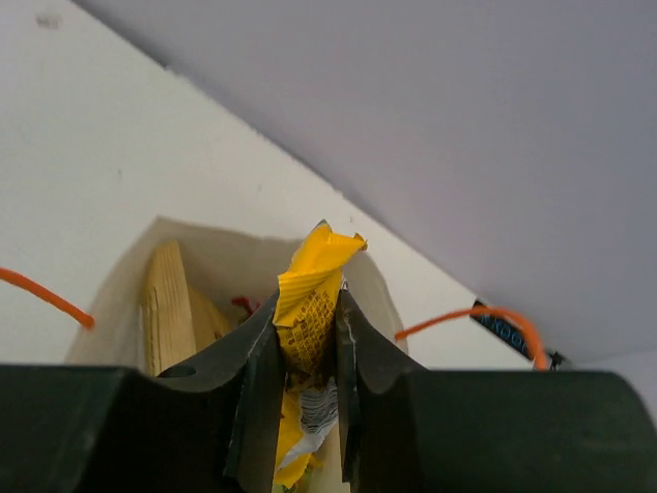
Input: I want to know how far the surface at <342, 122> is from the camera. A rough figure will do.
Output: 49 centimetres
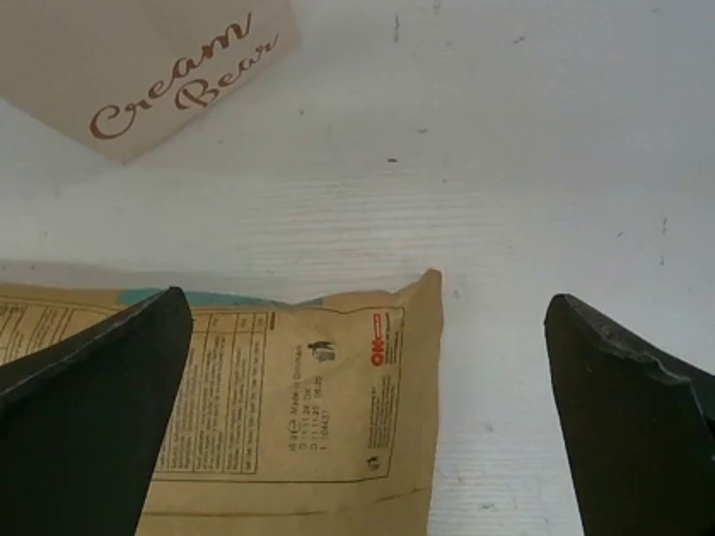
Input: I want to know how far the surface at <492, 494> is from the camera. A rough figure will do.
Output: 32 centimetres
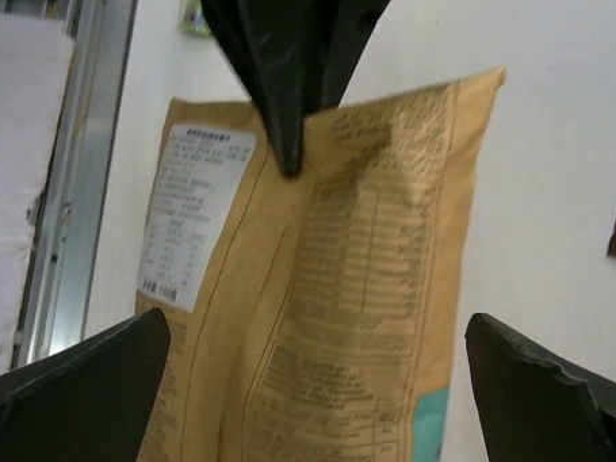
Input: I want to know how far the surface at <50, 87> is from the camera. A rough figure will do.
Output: 43 centimetres
